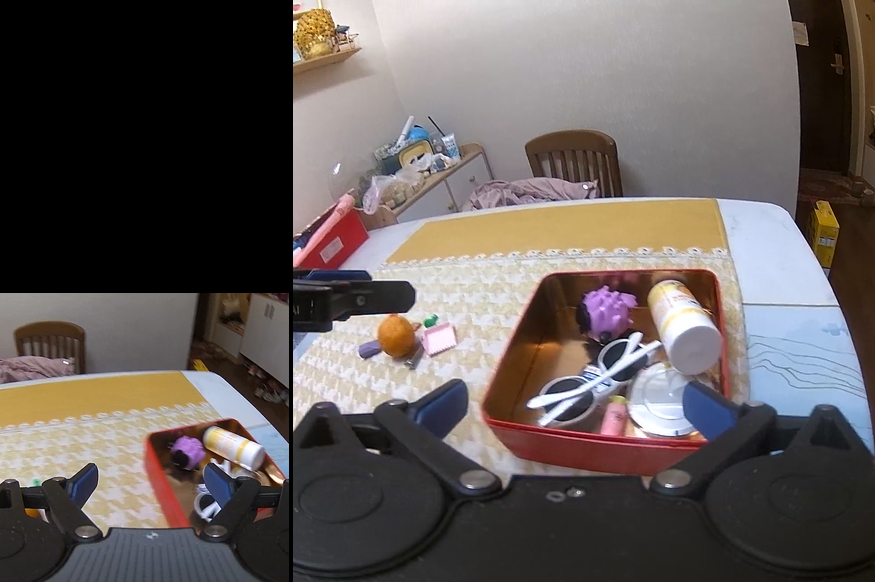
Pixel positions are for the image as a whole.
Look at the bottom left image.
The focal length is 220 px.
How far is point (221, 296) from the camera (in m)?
2.640
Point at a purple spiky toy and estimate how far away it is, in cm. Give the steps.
Position in the image: (189, 451)
Edge pixels: (174, 465), (198, 440)
Size in the image = √((198 − 174)² + (465 − 440)²) = 35 px
Physical size ≈ 5.7 cm
Depth = focal length × physical size ÷ size in the image = 220 × 5.7 ÷ 35 = 35.8 cm
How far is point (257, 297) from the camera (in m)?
2.022
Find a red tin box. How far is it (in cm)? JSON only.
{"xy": [153, 471], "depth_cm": 31.0}
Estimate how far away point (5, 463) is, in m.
0.332
